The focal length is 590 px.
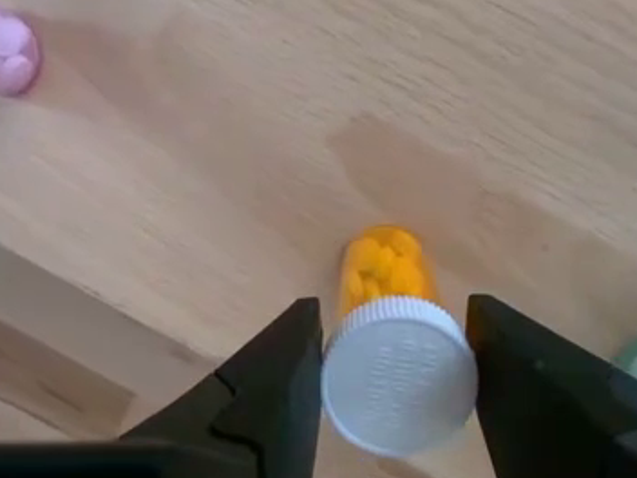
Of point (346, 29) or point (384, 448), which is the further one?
point (346, 29)

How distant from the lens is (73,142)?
15.9 centimetres

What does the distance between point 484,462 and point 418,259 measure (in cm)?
6.4

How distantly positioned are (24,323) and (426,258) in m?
0.268

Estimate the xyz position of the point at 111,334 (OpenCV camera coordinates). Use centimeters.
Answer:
(-11.4, 5.2, 33.2)

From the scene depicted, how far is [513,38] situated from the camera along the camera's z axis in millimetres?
144

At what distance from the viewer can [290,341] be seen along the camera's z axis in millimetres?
84

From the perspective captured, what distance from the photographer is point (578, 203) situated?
0.150 m

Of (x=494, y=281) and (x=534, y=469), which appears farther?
(x=494, y=281)

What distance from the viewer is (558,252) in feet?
0.501

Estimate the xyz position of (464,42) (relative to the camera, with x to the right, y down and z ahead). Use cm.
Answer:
(3.7, -5.0, 14.5)

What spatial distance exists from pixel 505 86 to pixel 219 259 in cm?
8.8

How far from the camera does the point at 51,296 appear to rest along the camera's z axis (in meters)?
0.331

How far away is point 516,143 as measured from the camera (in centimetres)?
14.9

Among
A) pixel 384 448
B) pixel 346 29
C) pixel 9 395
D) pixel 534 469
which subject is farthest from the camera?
pixel 9 395

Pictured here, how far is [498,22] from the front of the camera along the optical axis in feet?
0.470

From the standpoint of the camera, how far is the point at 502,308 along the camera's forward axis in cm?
9.8

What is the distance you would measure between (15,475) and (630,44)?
155 millimetres

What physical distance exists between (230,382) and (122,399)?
11.60 inches

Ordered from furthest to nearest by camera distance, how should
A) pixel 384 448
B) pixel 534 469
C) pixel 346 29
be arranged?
pixel 346 29 > pixel 384 448 > pixel 534 469

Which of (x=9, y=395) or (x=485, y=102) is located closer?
(x=485, y=102)

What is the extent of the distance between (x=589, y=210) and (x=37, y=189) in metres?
0.148

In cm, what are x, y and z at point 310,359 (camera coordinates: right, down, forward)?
(-0.1, 1.7, 8.4)
